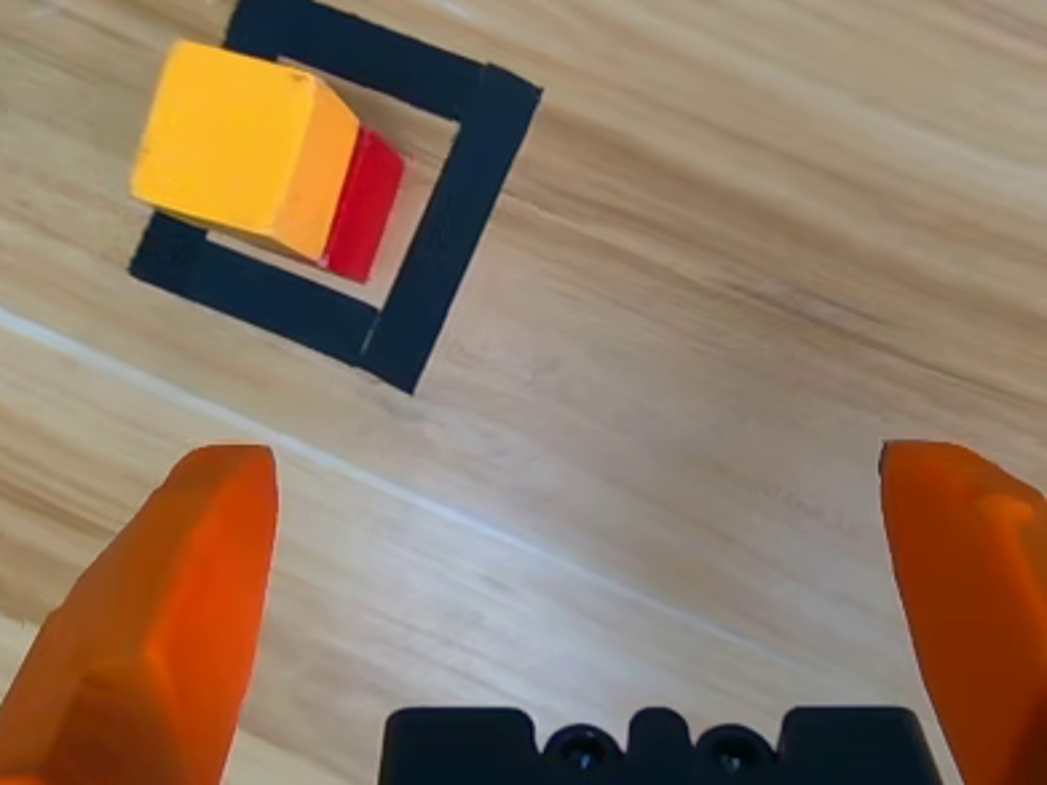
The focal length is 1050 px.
<question>Depth estimate for the yellow cube at (x=250, y=137), please.</question>
<answer>~9.8 inches.</answer>
<question>For a two-finger grasp, how wide is the yellow cube at (x=250, y=137)?</question>
<answer>~1.9 inches.</answer>
